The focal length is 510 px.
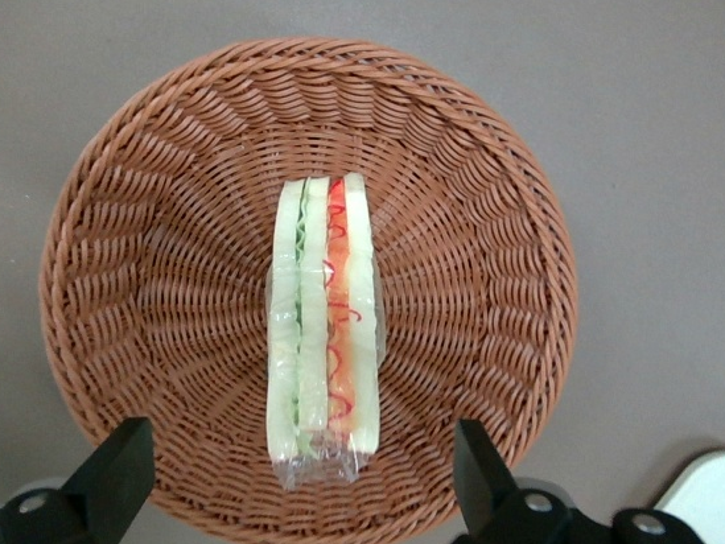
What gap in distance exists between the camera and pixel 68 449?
350 millimetres

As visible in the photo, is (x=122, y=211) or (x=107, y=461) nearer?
(x=107, y=461)

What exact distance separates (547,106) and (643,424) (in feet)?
0.744

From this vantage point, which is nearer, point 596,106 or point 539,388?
point 539,388

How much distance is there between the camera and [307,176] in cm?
30.2

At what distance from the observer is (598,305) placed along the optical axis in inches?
13.47

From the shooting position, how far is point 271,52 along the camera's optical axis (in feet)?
0.823

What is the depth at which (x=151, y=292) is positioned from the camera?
318mm

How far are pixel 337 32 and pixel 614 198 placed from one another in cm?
20.2

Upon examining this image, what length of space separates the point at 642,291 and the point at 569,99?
134mm

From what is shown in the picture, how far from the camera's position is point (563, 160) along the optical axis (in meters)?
0.322

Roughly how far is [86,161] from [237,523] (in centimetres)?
22.7

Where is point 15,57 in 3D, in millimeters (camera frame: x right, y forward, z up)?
(-210, 299, 130)

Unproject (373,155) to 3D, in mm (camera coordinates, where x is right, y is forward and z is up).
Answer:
(6, 304, 70)

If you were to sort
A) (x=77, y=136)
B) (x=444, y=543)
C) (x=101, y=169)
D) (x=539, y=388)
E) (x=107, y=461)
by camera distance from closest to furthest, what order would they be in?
(x=107, y=461), (x=101, y=169), (x=539, y=388), (x=77, y=136), (x=444, y=543)

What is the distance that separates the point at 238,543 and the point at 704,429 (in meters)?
0.321

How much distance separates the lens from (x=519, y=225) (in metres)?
0.281

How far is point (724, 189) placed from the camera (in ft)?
1.080

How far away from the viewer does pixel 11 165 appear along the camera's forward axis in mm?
311

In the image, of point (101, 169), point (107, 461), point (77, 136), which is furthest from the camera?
point (77, 136)

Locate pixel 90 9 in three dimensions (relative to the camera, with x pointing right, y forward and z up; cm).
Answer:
(-16.2, 29.5, 15.6)

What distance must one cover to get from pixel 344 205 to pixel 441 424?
15.9 centimetres

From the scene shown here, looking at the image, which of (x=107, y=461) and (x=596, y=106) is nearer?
(x=107, y=461)
